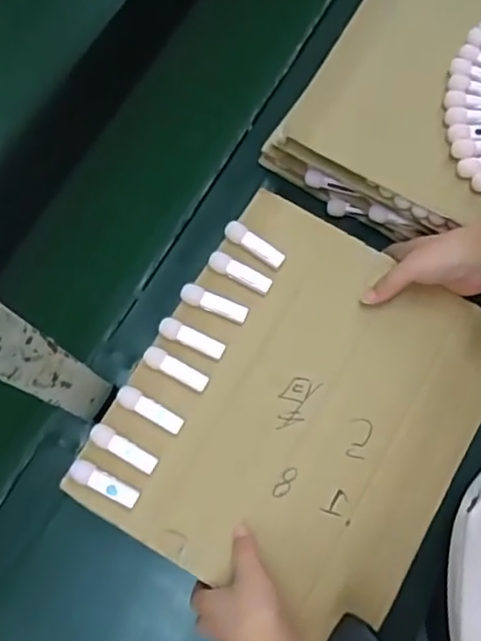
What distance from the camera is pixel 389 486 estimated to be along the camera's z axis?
546 millimetres

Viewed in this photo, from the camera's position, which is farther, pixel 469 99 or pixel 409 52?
pixel 409 52

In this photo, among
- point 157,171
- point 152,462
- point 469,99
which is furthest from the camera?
point 157,171

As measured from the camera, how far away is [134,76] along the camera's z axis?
895 mm

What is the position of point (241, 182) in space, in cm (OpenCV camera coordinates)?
(0.1, -16.3, 72.4)

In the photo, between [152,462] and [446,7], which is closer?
[152,462]

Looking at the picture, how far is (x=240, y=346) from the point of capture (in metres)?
0.58

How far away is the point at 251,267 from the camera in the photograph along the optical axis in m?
0.59

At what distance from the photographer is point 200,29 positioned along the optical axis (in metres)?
0.87

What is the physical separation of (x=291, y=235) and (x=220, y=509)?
0.881 feet

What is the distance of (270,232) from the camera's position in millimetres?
605

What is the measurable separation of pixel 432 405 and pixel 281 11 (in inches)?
23.84

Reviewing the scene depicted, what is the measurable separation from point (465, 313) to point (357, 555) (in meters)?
0.25

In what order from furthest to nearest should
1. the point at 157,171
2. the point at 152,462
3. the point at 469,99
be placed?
the point at 157,171
the point at 469,99
the point at 152,462

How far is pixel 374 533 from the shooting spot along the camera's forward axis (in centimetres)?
53.5

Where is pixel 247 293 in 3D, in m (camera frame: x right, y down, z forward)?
(0.007, -0.026, 0.590)

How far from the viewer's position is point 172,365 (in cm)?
56.4

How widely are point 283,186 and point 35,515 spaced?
1.457ft

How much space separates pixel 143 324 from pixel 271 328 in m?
0.14

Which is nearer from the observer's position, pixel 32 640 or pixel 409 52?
pixel 32 640

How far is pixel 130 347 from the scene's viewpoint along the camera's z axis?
0.63 m

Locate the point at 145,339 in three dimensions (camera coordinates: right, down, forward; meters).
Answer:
(-0.096, 0.019, 0.622)

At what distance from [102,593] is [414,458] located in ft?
1.07
